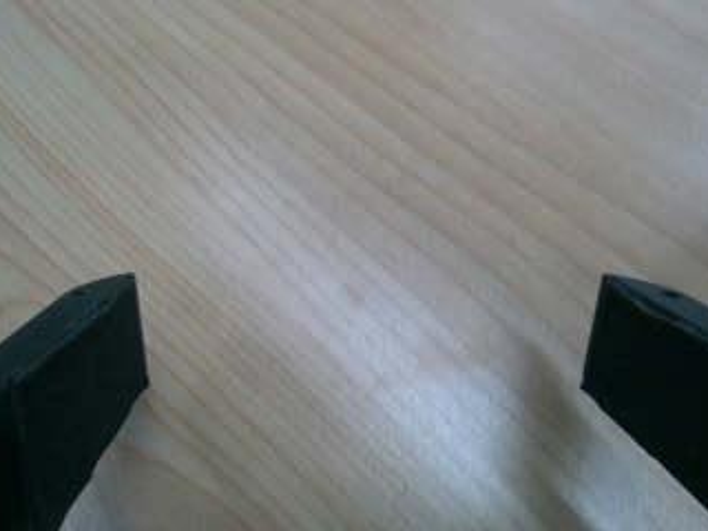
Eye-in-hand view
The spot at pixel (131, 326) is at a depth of 80 millimeters.
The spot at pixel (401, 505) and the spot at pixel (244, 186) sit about 88 millimeters from each other.
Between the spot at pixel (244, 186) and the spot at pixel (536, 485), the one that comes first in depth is the spot at pixel (536, 485).
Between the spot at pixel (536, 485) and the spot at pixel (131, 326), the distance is 85 millimeters.
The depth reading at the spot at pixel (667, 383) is 74 millimeters.
